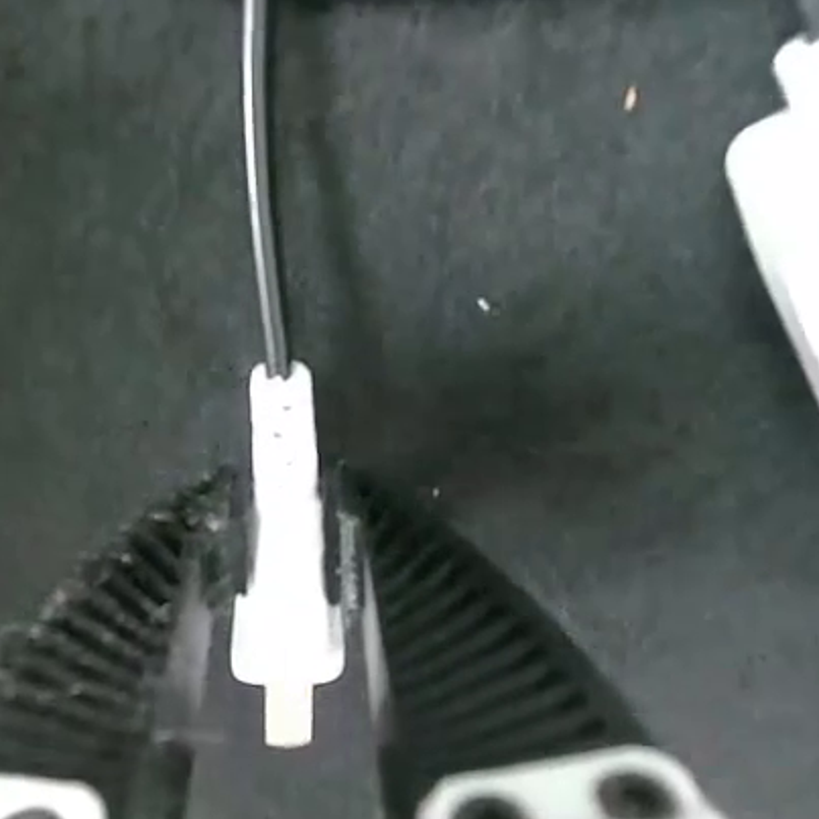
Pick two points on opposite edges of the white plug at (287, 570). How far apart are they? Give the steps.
Physical size ≈ 5.2 cm
Edge pixels: (287, 379), (287, 746)
Size in pixels = 746 − 379 = 367 px
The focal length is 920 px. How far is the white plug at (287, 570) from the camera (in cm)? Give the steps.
Depth = focal length × physical size / size in pixels = 920 × 5.2 / 367 = 13.0 cm
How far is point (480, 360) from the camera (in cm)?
13.4
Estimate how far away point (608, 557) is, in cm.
15.2
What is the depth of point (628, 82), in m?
0.113
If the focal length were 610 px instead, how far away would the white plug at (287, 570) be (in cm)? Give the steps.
Depth = focal length × physical size / size in pixels = 610 × 5.2 / 367 = 8.6 cm
